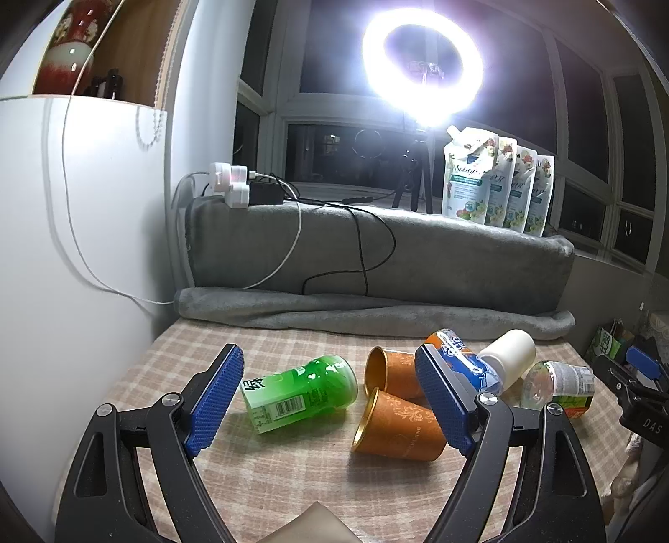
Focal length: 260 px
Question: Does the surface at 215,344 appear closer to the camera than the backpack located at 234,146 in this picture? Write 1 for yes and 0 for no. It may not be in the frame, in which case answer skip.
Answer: skip

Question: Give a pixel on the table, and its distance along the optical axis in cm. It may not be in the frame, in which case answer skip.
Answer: 293,480, 18.4 cm

